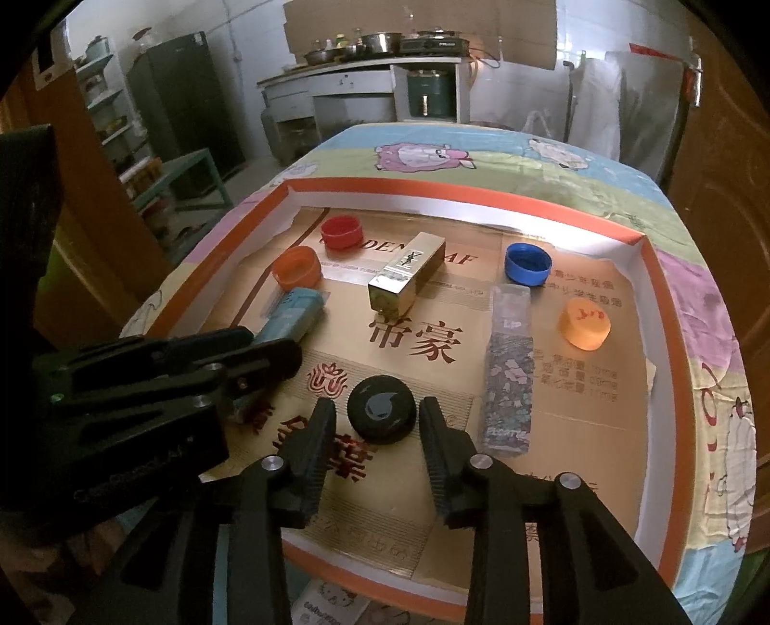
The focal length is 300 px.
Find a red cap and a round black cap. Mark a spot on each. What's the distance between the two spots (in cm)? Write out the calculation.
Red cap: pixel (343, 231), depth ≈ 20.4 cm
Round black cap: pixel (380, 404), depth ≈ 12.1 cm
Difference in the image plane ≈ 10.5 cm
Depth difference = 20.4 - 12.1 = 8.3 cm
Total distance = √(difference in the image plane² + depth difference²) = √(10.5² + 8.3²) = 13.4 cm
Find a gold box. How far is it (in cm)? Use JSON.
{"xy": [394, 289], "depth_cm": 14.3}
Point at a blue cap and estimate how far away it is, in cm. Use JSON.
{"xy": [528, 263], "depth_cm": 16.6}
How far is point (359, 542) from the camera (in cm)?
9.9
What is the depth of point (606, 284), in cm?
15.5
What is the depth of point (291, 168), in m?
0.341
